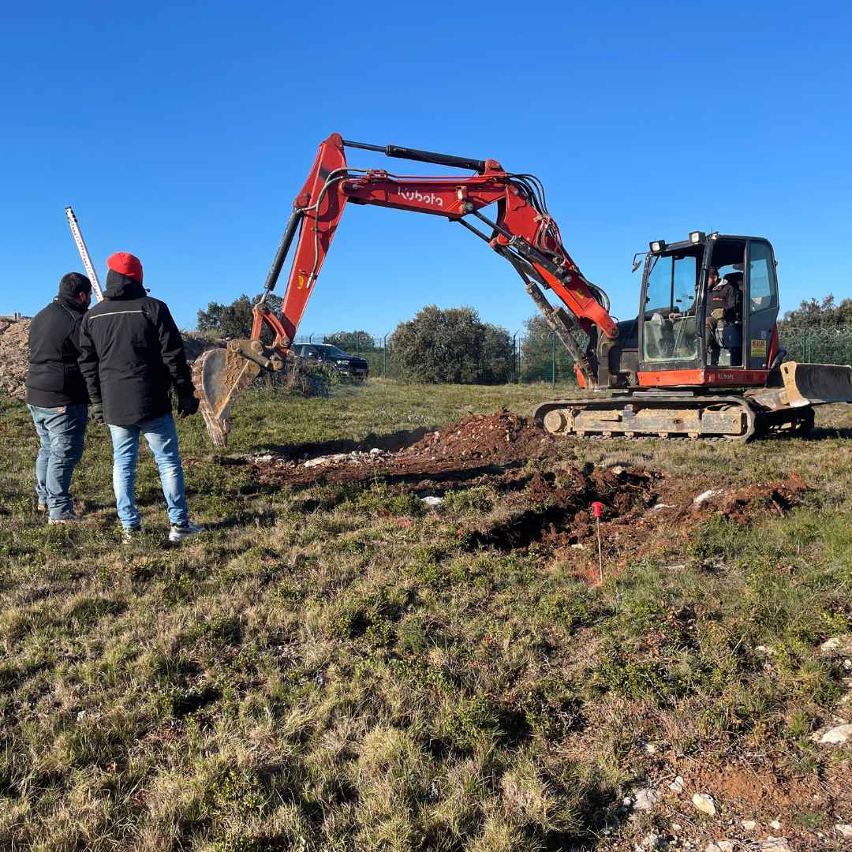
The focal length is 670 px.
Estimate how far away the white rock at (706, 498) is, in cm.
640.8
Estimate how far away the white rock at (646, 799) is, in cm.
256.2
